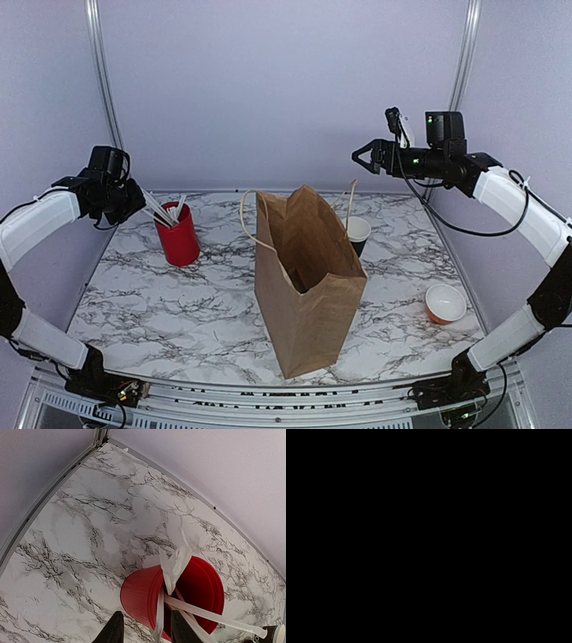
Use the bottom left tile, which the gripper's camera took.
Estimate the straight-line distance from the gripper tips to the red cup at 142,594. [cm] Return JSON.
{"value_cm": 7.7}
